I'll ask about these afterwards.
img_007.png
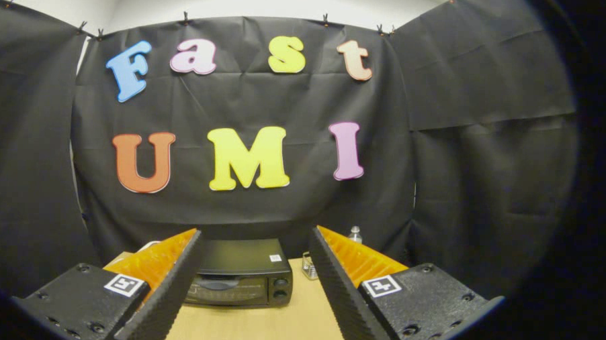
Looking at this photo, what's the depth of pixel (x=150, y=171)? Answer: About 77.5 cm.
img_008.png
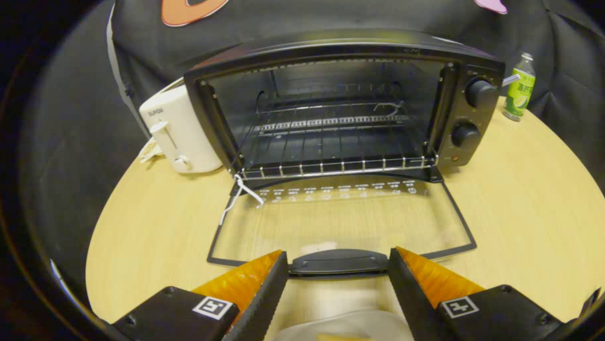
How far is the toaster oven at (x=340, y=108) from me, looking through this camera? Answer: About 33.7 cm.
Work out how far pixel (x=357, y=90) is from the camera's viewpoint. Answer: About 37.5 cm.
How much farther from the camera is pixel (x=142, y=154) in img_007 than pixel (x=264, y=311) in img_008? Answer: 67.3 cm.
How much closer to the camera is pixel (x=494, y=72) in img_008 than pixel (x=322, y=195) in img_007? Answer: 87.1 cm.
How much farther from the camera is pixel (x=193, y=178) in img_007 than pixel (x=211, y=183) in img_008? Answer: 52.3 cm.
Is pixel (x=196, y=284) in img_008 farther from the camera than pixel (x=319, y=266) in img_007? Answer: Yes.
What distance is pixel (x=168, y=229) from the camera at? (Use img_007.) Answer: About 79.4 cm.
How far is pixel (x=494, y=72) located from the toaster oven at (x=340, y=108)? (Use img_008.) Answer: About 24.8 cm.
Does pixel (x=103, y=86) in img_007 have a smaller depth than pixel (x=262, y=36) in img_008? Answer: No.
